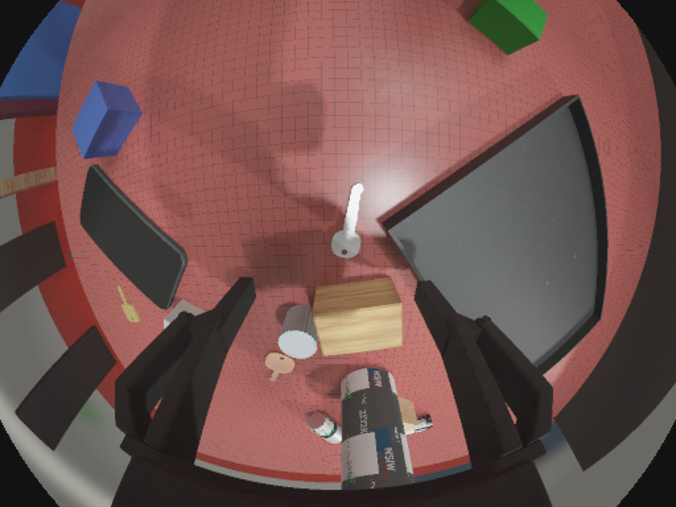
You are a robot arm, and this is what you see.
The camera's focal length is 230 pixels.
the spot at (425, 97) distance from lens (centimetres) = 12.1
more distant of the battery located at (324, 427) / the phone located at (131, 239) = battery
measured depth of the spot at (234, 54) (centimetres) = 10.8
